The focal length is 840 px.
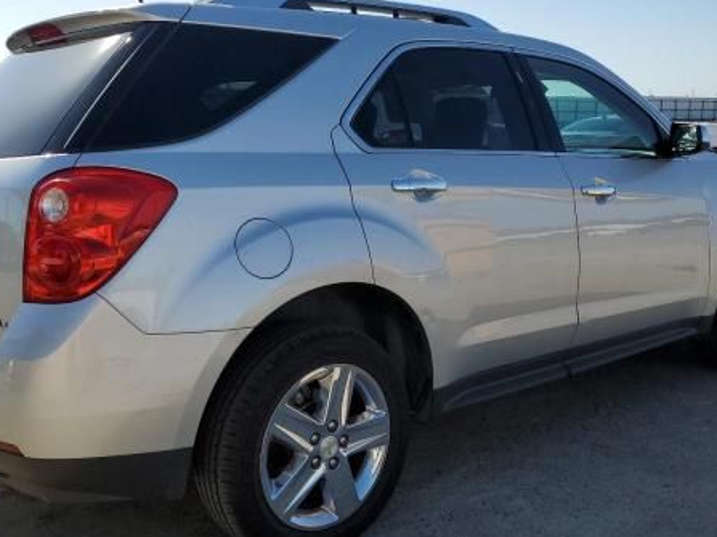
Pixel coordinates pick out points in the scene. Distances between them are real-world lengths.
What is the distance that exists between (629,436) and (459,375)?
113 cm

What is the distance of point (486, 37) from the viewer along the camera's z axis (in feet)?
11.8

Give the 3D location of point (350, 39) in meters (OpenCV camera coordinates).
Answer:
(-0.03, -0.82, 3.01)

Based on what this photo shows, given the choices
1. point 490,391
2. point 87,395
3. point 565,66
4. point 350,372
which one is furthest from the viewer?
point 565,66

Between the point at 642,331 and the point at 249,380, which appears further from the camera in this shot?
the point at 642,331

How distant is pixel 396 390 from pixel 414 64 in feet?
4.07

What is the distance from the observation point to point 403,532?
295 centimetres

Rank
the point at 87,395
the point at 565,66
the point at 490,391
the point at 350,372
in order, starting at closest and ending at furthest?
the point at 87,395 < the point at 350,372 < the point at 490,391 < the point at 565,66

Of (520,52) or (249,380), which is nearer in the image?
(249,380)

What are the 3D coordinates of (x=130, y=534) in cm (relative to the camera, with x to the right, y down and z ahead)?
(-81, 95, 296)

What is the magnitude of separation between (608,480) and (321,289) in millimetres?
1513

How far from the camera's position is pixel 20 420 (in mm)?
2244

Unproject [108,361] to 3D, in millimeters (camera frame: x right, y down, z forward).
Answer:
(-678, 252, 2251)

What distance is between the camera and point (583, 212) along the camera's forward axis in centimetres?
363

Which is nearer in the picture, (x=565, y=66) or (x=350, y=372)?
(x=350, y=372)

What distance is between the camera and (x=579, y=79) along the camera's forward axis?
402cm

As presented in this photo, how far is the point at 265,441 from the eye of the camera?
2559 millimetres

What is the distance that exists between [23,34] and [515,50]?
79.4 inches

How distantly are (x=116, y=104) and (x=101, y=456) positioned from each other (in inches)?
39.6

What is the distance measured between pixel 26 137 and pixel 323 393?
1.22 m

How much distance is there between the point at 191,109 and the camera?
2.54 m

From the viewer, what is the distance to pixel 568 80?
3.97m

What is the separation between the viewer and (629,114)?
4.17 metres
